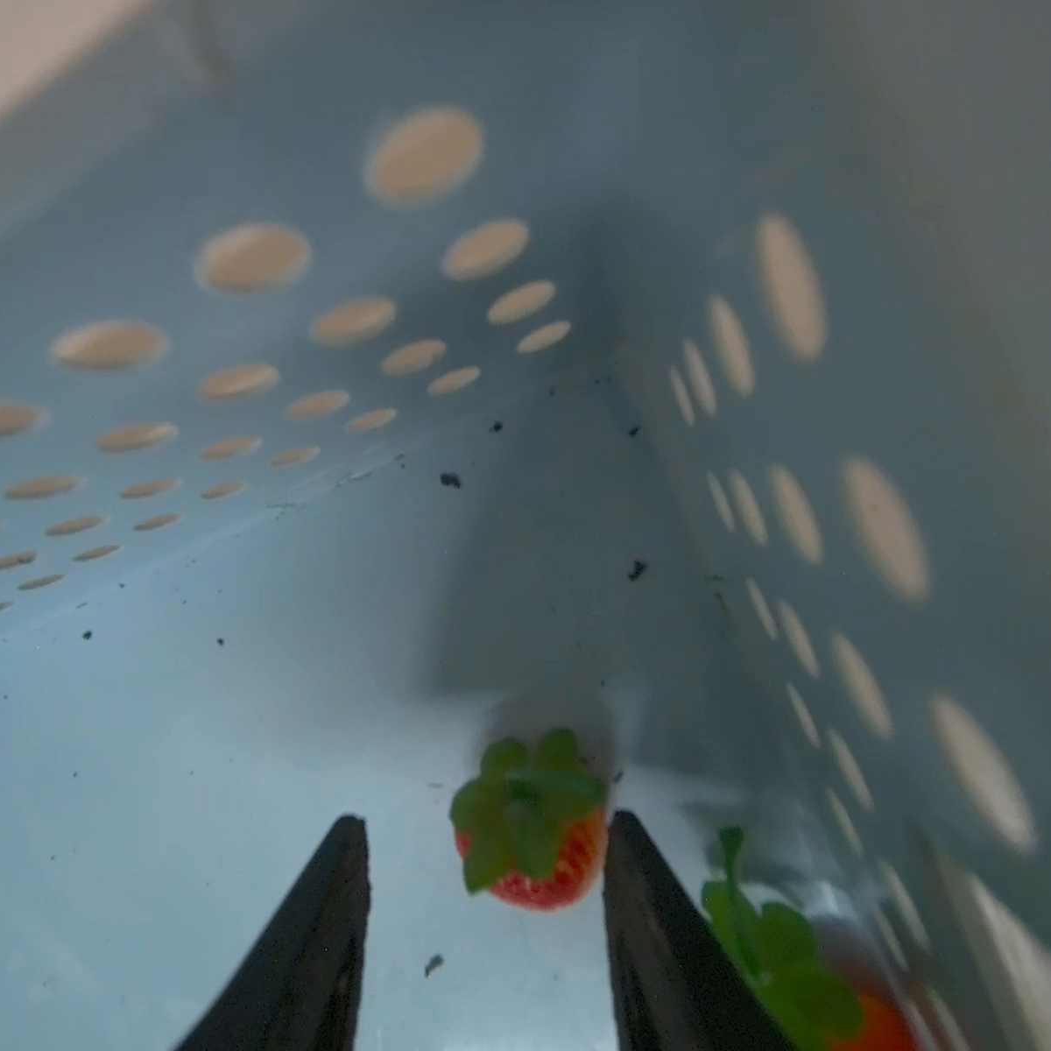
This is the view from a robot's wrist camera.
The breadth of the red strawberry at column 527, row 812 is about 29mm.
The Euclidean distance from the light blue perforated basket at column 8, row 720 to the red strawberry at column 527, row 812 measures 130mm.
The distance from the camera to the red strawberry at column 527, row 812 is 110mm.
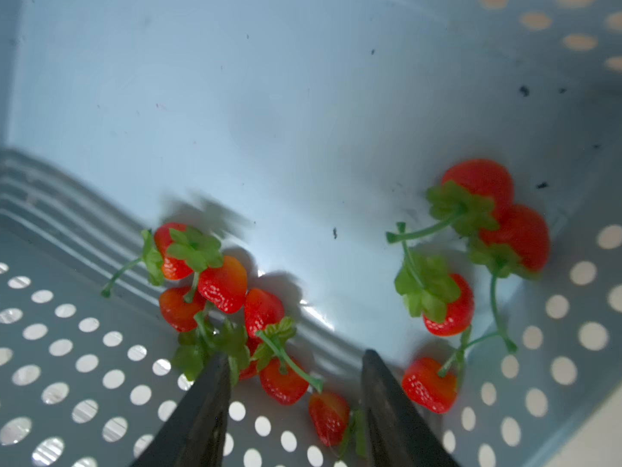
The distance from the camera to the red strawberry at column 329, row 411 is 146mm.
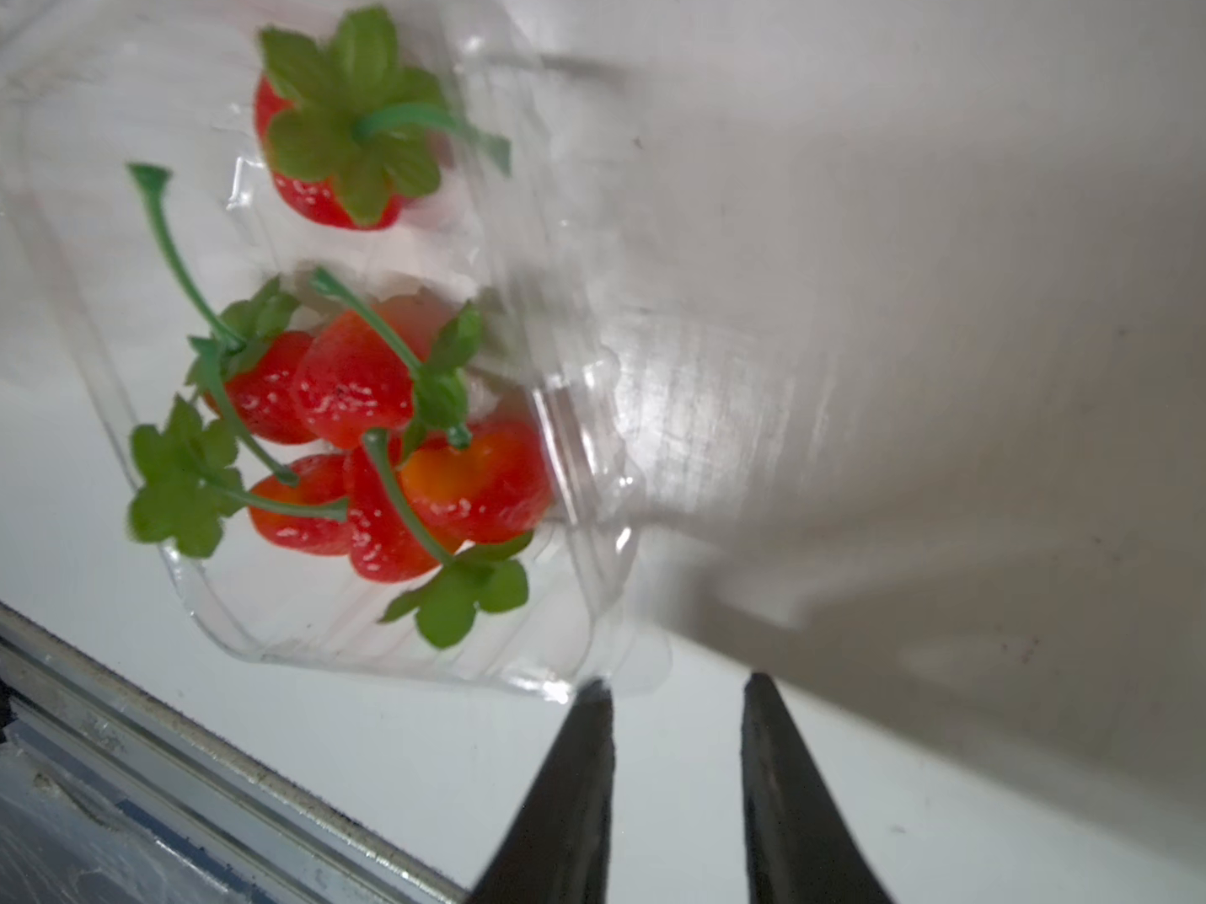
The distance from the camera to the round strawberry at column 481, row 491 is 94mm.
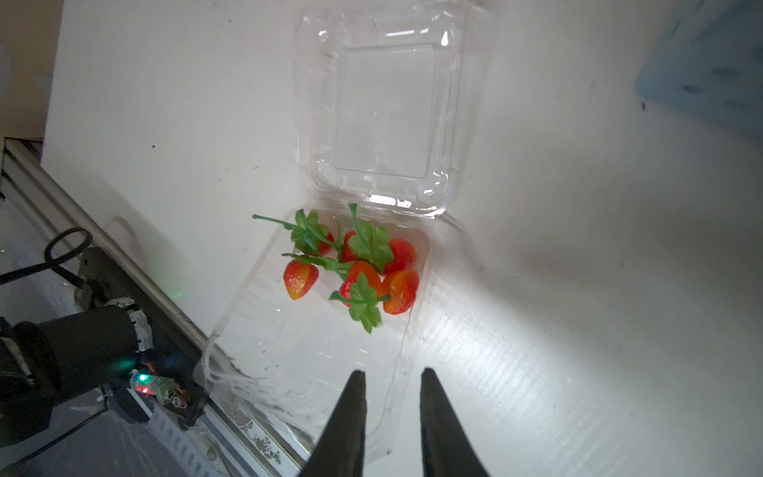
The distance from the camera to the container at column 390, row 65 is 162mm.
